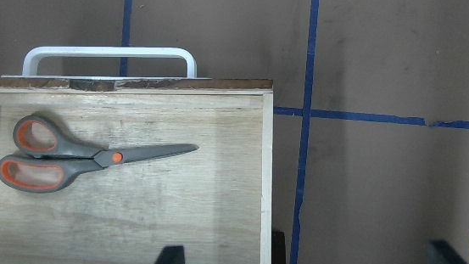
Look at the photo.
Looking at this frame, how far are the fingertips from the white handle?
around 35.4 centimeters

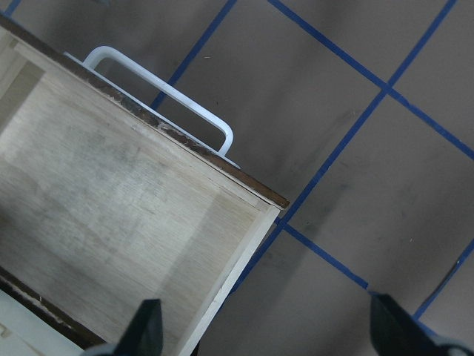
Looking at this frame, how far are the fingertips from the white handle?
around 29.8 centimeters

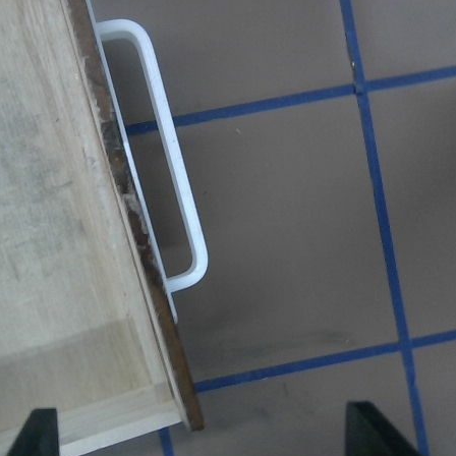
Looking at this frame, how far are the fingertips from the white handle?
around 22.5 centimeters

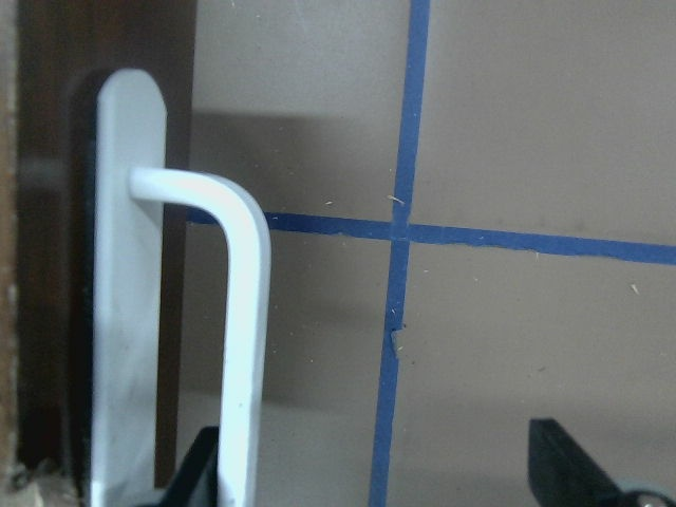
Looking at this frame, how far are the fingertips from the white handle at (132, 189)?
around 10.6 centimeters

